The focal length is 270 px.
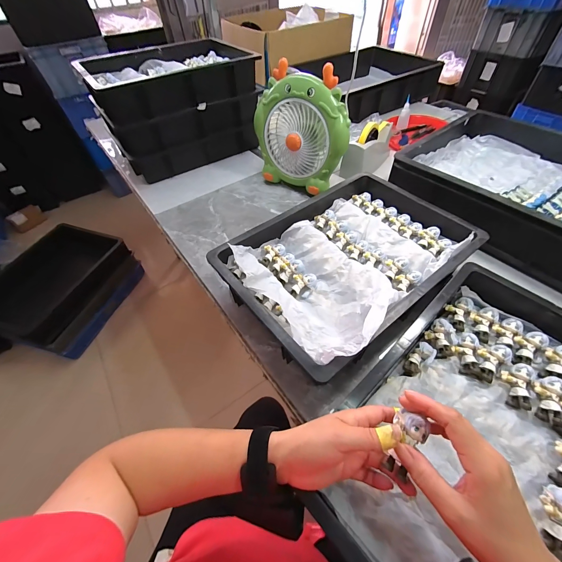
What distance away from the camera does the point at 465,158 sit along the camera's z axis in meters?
0.713

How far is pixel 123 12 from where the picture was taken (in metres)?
1.750

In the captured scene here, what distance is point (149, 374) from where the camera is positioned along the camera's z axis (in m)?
1.661

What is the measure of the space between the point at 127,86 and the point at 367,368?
76.5 centimetres

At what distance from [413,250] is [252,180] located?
0.510m

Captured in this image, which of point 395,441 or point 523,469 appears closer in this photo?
point 395,441

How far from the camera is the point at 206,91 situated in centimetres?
71.2

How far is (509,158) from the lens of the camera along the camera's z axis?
685 millimetres

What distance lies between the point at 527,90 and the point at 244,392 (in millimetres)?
2225

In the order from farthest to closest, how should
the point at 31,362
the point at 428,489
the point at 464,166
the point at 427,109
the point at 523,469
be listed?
the point at 31,362 > the point at 427,109 > the point at 464,166 > the point at 523,469 > the point at 428,489

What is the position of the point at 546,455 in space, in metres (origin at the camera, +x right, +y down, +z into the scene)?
(0.329, 0.216, 0.330)

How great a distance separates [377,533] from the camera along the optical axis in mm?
294

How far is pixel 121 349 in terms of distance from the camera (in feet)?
5.162

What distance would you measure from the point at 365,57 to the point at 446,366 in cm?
143.9

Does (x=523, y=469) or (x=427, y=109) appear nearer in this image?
(x=523, y=469)

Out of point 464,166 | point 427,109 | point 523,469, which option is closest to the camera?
point 523,469

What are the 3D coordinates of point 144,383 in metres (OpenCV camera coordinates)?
(-0.842, 0.632, 1.650)

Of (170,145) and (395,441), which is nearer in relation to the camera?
(395,441)

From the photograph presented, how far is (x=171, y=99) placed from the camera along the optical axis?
26.47 inches

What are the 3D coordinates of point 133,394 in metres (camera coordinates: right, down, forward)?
(-0.899, 0.692, 1.625)

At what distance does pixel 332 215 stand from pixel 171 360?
5.033ft

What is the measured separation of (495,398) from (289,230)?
0.432m

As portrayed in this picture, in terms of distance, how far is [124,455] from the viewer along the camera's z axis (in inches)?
11.03
